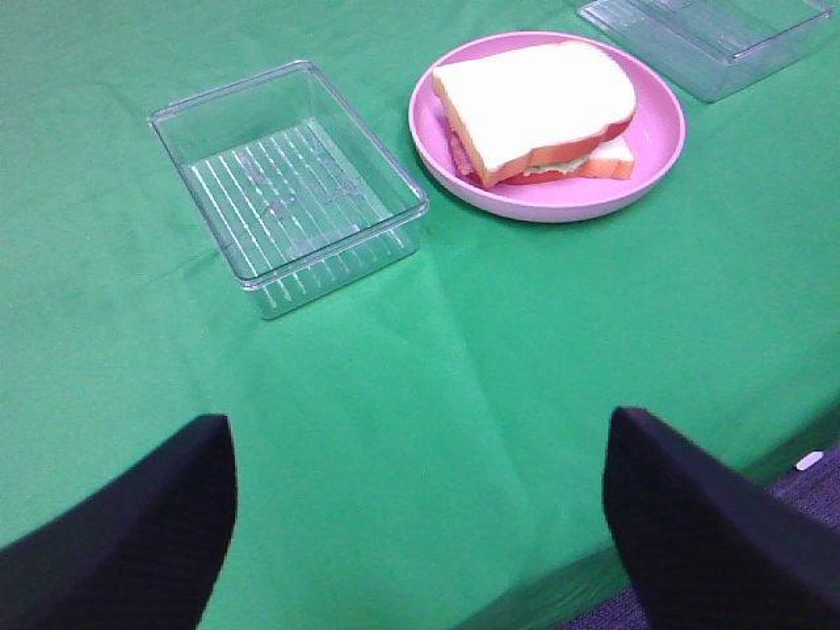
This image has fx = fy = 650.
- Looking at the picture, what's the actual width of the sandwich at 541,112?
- approx. 13.7cm
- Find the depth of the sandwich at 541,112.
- approx. 47.5cm
